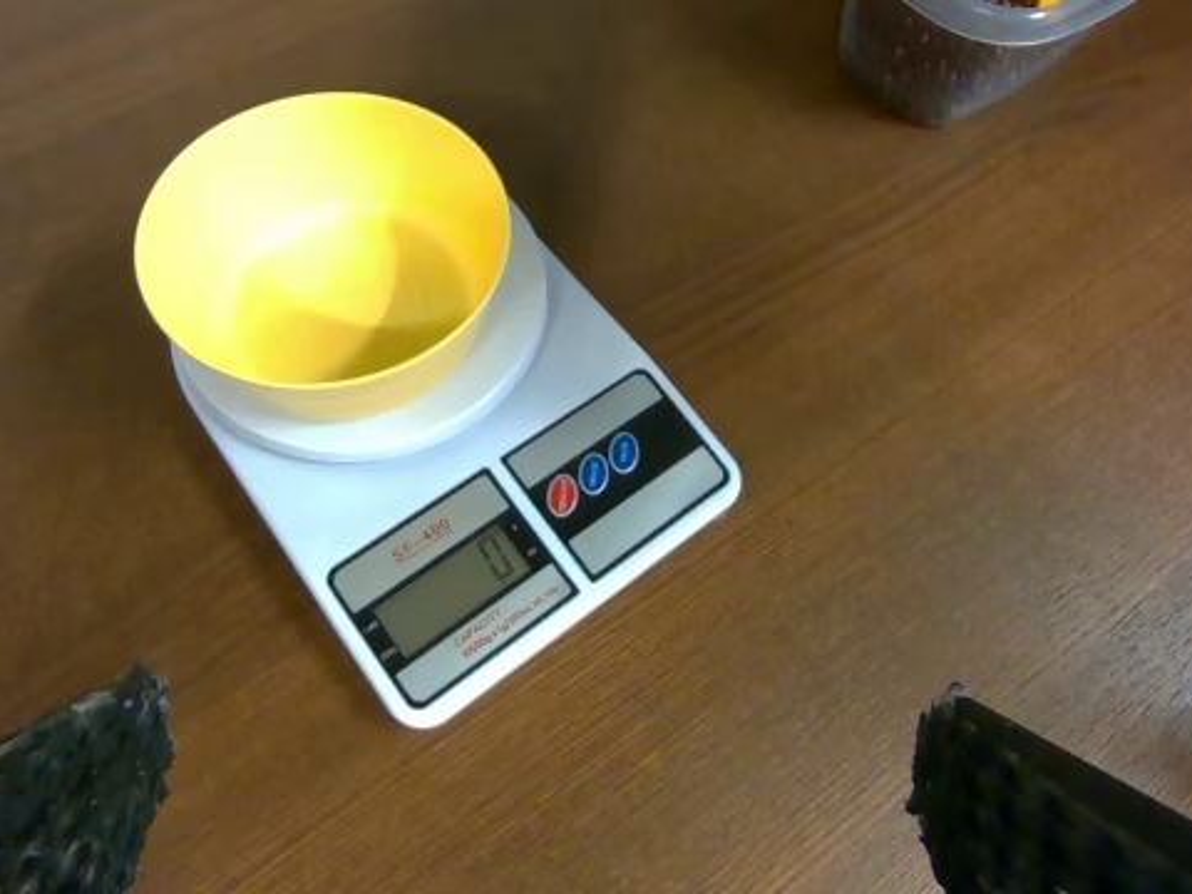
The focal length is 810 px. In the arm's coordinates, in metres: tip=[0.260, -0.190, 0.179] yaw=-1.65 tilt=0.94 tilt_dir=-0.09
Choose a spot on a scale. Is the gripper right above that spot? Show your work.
Scale: pixel (473, 510)
Going straight down, the gripper lands at: (537, 822)
Gap right in the picture ≈ -0.025 m
Gap up in the picture ≈ 0.100 m
Picture right, in the arm's axes = (cos(yaw), sin(yaw)) = (cos(-1.65), sin(-1.65)) = (-0.079, -0.997)
Picture up, in the arm's axes = (-sin(yaw), cos(yaw)) = (0.997, -0.079)
Move = gap right × picture right + gap up × picture up = -0.025 × (-0.079, -0.997) + 0.100 × (0.997, -0.079) = (0.102, 0.017) m
Goal = tip + move = (0.260, -0.190) + (0.102, 0.017) = (0.362, -0.173) m
Distance to move = √(0.102² + 0.017²) = 0.103 m
Lined up (within 0.02 m)? 0.103 ≥ 0.02, so no
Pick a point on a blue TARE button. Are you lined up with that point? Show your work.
Blue TARE button: pixel (622, 448)
Going straight down, the gripper lands at: (537, 822)
Gap right in the picture ≈ 0.029 m
Gap up in the picture ≈ 0.128 m
Picture right, in the arm's axes = (cos(yaw), sin(yaw)) = (cos(-1.65), sin(-1.65)) = (-0.079, -0.997)
Picture up, in the arm's axes = (-sin(yaw), cos(yaw)) = (0.997, -0.079)
Move = gap right × picture right + gap up × picture up = 0.029 × (-0.079, -0.997) + 0.128 × (0.997, -0.079) = (0.125, -0.039) m
Goal = tip + move = (0.260, -0.190) + (0.125, -0.039) = (0.385, -0.229) m
Distance to move = √(0.125² + (-0.039)²) = 0.131 m
Lined up (within 0.02 m)? 0.131 ≥ 0.02, so no
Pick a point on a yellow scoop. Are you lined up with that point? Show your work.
Yellow scoop: pixel (324, 219)
Going straight down, the gripper lands at: (537, 822)
Gap right in the picture ≈ -0.087 m
Gap up in the picture ≈ 0.208 m
Picture right, in the arm's axes = (cos(yaw), sin(yaw)) = (cos(-1.65), sin(-1.65)) = (-0.079, -0.997)
Picture up, in the arm's axes = (-sin(yaw), cos(yaw)) = (0.997, -0.079)
Move = gap right × picture right + gap up × picture up = -0.087 × (-0.079, -0.997) + 0.208 × (0.997, -0.079) = (0.214, 0.070) m
Goal = tip + move = (0.260, -0.190) + (0.214, 0.070) = (0.474, -0.120) m
Distance to move = √(0.214² + 0.070²) = 0.225 m
Lined up (within 0.02 m)? 0.225 ≥ 0.02, so no
